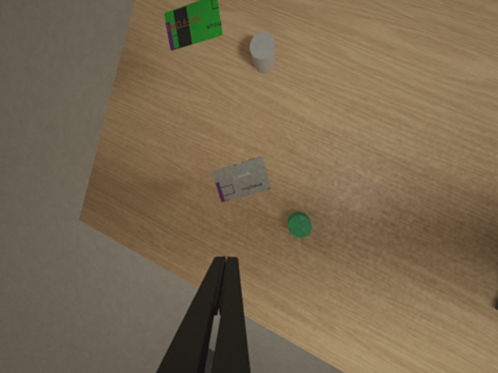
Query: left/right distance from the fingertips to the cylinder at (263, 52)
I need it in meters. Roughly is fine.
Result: Right 0.03m.
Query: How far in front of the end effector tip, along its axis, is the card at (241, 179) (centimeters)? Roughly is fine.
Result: 17cm.
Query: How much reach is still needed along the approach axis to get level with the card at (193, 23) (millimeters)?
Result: 249mm.
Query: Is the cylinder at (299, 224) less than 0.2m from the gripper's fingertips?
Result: Yes.
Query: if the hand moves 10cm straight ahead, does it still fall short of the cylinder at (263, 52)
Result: Yes.
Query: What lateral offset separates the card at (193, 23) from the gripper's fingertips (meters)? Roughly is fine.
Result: Left 0.07m.
